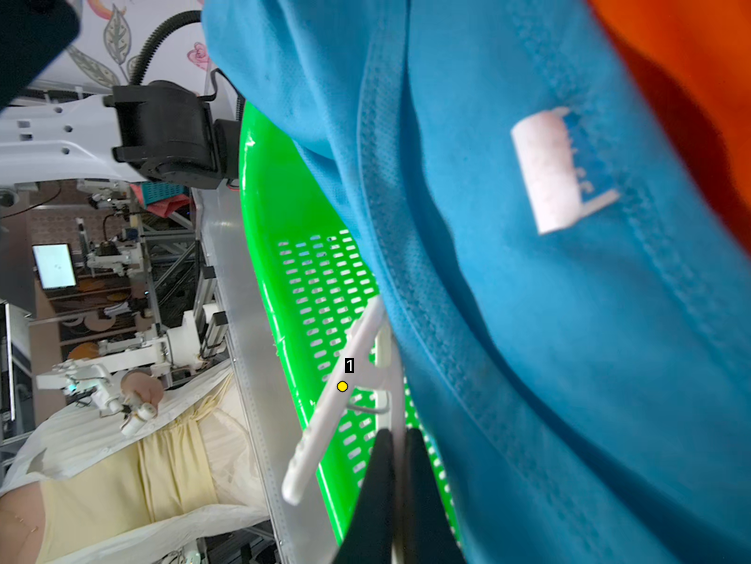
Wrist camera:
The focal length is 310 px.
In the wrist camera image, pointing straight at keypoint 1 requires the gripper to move up.
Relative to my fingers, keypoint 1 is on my left.
